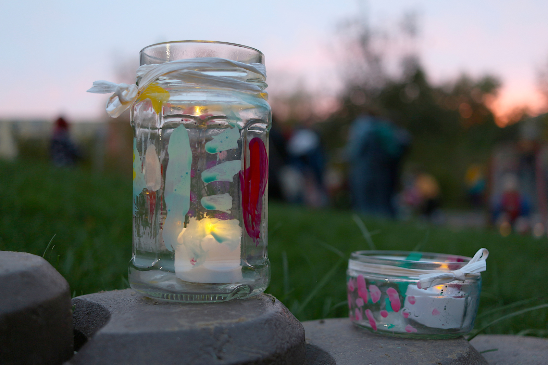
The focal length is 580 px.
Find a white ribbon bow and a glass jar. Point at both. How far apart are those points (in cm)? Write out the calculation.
White ribbon bow: at (184, 75), depth: about 31.2 cm
Glass jar: at (201, 179), depth: about 31.5 cm
Offset across the image: about 5.6 cm
Depth offset = 31.5 - 31.2 = 0.3 cm
Straight-line distance = sqrt(offset across the image^2 + depth offset^2) = sqrt(5.6^2 + 0.3^2) = 5.6 cm
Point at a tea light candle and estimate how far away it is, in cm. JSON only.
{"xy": [209, 251], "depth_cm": 30.6}
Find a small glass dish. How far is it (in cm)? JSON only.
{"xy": [405, 300], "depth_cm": 34.8}
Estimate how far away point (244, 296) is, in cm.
32.2
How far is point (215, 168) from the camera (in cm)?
31.5
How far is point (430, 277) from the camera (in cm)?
33.6
